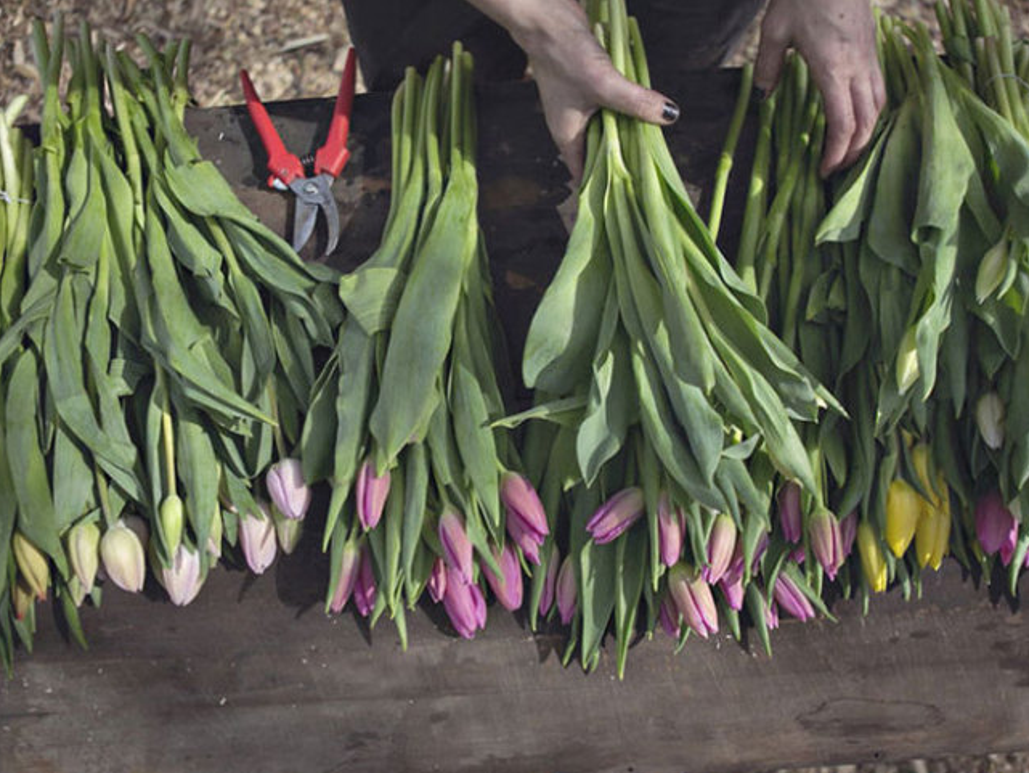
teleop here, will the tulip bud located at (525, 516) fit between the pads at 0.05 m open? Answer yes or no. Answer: Yes
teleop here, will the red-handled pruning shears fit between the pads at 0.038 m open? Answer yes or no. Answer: No
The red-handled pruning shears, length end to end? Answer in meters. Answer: 0.19 m
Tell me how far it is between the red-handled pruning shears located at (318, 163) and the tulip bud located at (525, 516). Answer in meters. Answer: 0.42 m
